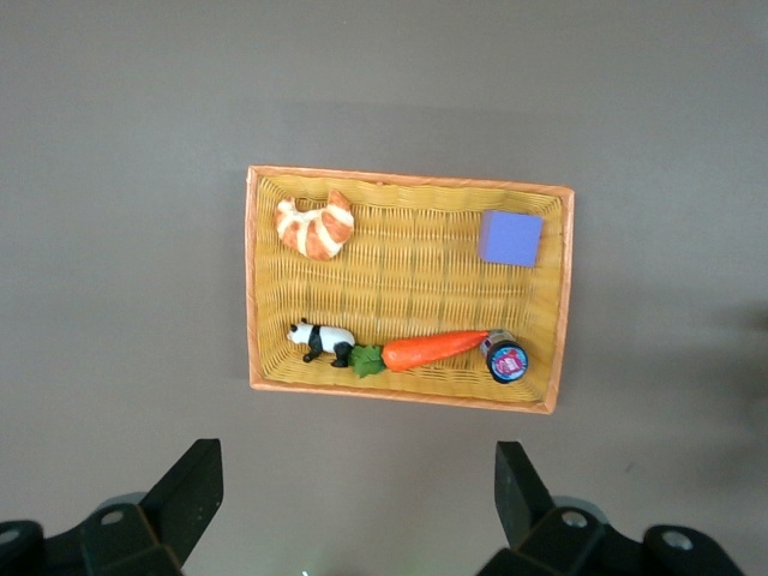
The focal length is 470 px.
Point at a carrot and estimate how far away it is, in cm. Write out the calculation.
Position in the image: (412, 353)
Opposite edges: (383, 358), (484, 338)
Span in the image = √((484 - 383)² + (358 - 338)²) = 103 px
True span ≈ 13.8 cm
Distance from the camera = focal length · true span / span in the image = 470 · 13.8 / 103 = 63.0 cm
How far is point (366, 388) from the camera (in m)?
0.603
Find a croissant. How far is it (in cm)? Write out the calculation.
Position in the image: (316, 233)
Opposite edges: (278, 234), (353, 220)
Span in the image = √((353 - 278)² + (234 - 220)²) = 76 px
True span ≈ 9.9 cm
Distance from the camera = focal length · true span / span in the image = 470 · 9.9 / 76 = 61.2 cm
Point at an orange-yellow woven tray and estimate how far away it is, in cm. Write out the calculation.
Position in the image: (409, 276)
Opposite edges: (246, 278), (567, 299)
Span in the image = √((567 - 246)² + (299 - 278)²) = 322 px
True span ≈ 39.8 cm
Distance from the camera = focal length · true span / span in the image = 470 · 39.8 / 322 = 58.1 cm
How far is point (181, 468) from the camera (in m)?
0.129
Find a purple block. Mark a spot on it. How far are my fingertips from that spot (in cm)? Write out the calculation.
Where the fingertips would meet: at (358, 469), depth ≈ 16.4 cm
Purple block: at (510, 234), depth ≈ 55.7 cm
Ahead = object depth - fingertip depth = 55.7 - 16.4 = 39.3 cm
Right of the fingertips ≈ 15.7 cm
Down from the fingertips ≈ -13.2 cm
Total distance = √(ahead² + right² + down²) = √(39.3² + 15.7² + (-13.2)²) = 44.3 cm
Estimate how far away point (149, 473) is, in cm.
69.8
